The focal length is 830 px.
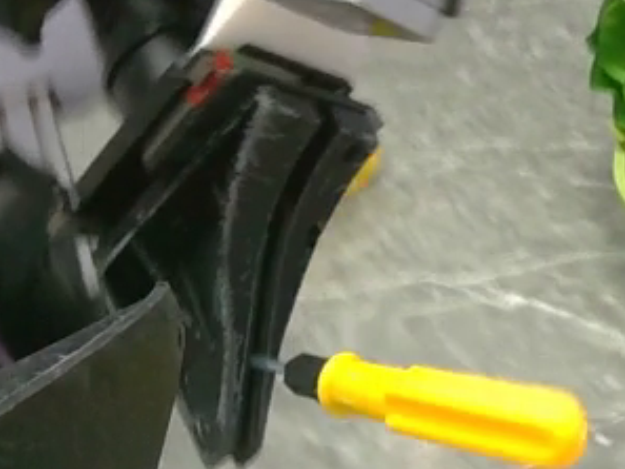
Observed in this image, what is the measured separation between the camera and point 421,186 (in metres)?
0.67

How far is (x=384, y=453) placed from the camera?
51.7cm

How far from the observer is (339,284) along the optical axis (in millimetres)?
614

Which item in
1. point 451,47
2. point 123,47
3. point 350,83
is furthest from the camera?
point 451,47

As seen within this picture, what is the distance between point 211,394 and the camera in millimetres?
279

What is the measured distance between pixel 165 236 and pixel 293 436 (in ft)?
0.92

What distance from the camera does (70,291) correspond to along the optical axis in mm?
590

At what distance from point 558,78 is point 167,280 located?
54.2cm

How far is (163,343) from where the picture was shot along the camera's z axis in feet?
0.49

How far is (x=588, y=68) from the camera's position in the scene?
2.421ft

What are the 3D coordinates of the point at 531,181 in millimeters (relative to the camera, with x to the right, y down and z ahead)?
(176, -42, 651)

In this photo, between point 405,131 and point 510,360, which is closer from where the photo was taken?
point 510,360

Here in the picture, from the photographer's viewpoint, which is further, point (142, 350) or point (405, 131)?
point (405, 131)

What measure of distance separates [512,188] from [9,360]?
384 millimetres

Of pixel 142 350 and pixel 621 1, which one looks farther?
pixel 621 1

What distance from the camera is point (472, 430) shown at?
196 millimetres

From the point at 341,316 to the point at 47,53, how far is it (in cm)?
41.8

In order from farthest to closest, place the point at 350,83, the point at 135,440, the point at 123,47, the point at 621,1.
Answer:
the point at 621,1 → the point at 123,47 → the point at 350,83 → the point at 135,440

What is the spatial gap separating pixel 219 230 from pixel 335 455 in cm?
29.3

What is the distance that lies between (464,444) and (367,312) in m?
0.40

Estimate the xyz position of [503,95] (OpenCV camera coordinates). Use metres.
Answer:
(0.173, -0.125, 0.730)

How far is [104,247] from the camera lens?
0.969 feet

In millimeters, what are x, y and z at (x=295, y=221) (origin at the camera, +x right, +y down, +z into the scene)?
(-5, -4, 280)
